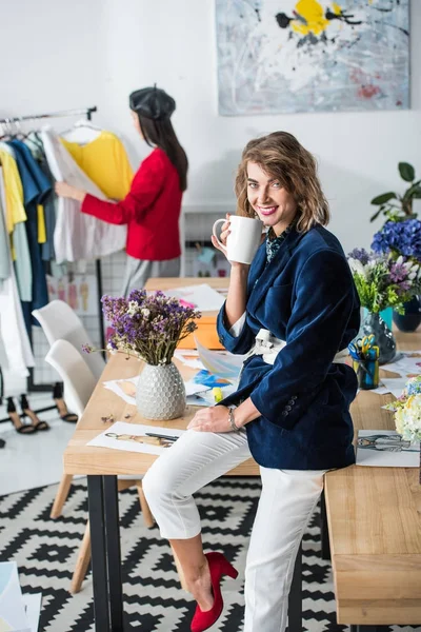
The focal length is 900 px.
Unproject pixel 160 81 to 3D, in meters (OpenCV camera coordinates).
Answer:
(-0.26, -1.23, 4.71)

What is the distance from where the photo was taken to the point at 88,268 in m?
4.81

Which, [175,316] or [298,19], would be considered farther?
[298,19]

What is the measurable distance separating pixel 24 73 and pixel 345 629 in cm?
331

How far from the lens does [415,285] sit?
2750mm

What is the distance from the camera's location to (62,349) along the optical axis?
2.87 metres

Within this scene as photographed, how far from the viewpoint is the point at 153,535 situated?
3.20 meters

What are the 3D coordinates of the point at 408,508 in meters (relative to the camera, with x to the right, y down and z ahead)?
(0.40, 0.39, 1.82)

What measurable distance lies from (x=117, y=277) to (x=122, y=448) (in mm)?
2746

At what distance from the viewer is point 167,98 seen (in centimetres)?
414

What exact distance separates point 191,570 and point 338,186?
10.2ft

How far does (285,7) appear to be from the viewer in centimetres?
459

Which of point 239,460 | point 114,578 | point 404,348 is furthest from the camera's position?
point 404,348

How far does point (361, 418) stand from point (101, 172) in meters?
2.54

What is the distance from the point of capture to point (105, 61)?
15.4ft

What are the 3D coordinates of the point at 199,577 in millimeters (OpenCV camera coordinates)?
(-26, 614, 2107)

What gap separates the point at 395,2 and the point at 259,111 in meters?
0.87

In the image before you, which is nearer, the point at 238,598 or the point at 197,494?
the point at 238,598

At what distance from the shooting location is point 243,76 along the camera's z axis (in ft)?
15.3

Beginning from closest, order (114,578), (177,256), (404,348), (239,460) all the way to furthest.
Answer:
(239,460) < (114,578) < (404,348) < (177,256)

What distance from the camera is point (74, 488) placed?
3629mm

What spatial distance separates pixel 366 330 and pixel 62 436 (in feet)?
6.37
